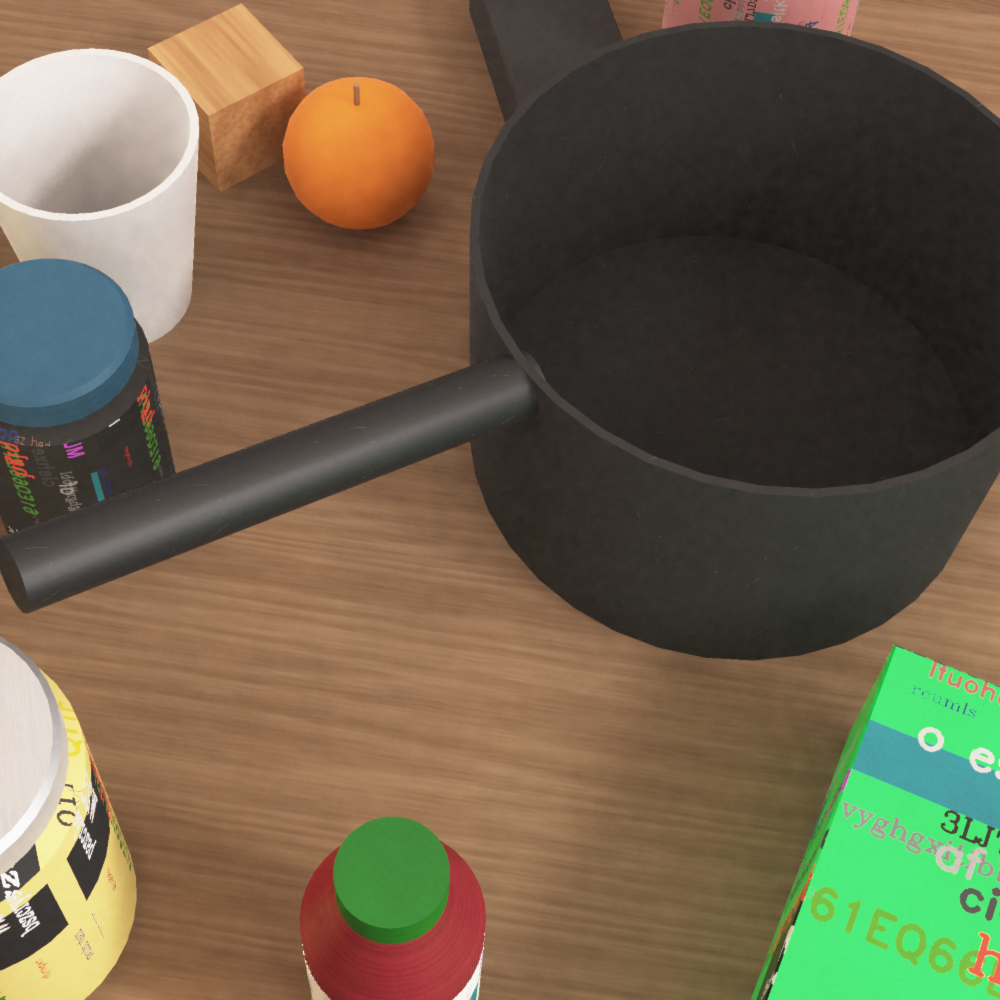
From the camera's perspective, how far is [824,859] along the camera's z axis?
51.5 cm

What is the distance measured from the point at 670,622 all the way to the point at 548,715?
53 mm

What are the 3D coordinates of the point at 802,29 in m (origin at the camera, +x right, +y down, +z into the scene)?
(0.108, -0.168, 0.628)

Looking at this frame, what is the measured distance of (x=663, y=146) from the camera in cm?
67.2

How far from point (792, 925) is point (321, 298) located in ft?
1.05

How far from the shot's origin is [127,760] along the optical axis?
0.59m

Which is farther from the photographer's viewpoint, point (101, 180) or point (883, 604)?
point (101, 180)

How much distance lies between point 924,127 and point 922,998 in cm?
31.0

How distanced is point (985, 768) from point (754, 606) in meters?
0.10

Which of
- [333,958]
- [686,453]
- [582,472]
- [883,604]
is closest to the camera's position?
[333,958]

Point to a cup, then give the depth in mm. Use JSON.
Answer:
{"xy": [101, 161], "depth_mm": 678}

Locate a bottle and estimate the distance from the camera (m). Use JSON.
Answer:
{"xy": [393, 918], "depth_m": 0.448}

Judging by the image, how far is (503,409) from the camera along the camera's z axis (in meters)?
0.54

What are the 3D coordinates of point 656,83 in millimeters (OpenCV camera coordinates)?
(57, -152, 642)

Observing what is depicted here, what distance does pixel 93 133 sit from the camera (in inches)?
26.28

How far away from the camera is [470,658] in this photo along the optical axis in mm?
620

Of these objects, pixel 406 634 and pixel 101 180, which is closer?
pixel 406 634

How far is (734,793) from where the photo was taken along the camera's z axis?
597mm

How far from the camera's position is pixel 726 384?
0.68m
